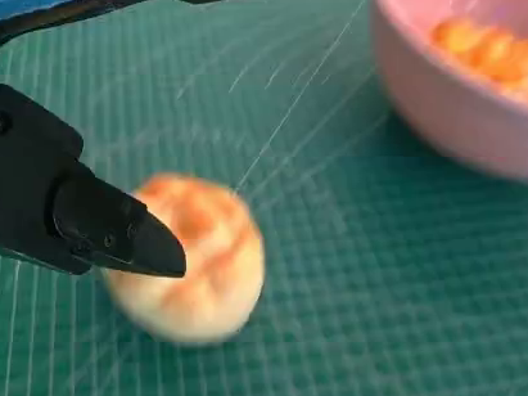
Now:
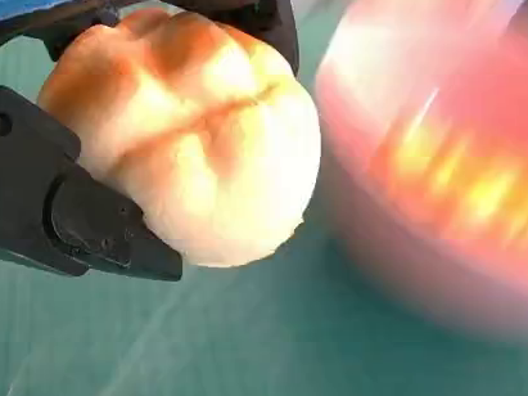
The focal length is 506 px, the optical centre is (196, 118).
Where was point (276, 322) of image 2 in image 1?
[342, 183]
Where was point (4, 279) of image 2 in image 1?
[107, 155]
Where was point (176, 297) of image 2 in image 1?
[252, 165]
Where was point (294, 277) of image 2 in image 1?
[358, 146]
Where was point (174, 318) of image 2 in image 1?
[251, 181]
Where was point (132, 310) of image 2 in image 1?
[215, 176]
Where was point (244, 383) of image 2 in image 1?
[314, 230]
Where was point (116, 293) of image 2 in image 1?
[200, 164]
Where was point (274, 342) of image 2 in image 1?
[339, 199]
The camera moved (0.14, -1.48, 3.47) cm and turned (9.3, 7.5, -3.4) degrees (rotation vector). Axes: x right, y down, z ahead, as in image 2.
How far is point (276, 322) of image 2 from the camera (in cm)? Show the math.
Match in image 1: (342, 183)
Lens distortion: small
With the camera's turn undone = (342, 183) rotated by (-9.3, -7.5, 3.4) degrees = (270, 273)
Parallax in y = 273 - 322 = -49 px
Pixels from centre = 273 - 118 = 155 px
Depth = (focal length * move down - pixels from centre * move ahead) / parallax = (506 * (-1.48) - 155 * 3.47) / (-49) = (-748.88 - 537.85) / (-49) = -1286.73 / (-49) = 26.3 cm
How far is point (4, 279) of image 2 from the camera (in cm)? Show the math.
Match in image 1: (107, 155)
Lens distortion: small
With the camera's turn undone = (107, 155) rotated by (-9.3, -7.5, 3.4) degrees = (29, 234)
Parallax in y = 234 - 279 = -45 px
Pixels from centre = 234 - 118 = 116 px
Depth = (focal length * move down - pixels from centre * move ahead) / parallax = (506 * (-1.48) - 116 * 3.47) / (-45) = (-748.88 - 402.52) / (-45) = -1151.4 / (-45) = 25.6 cm
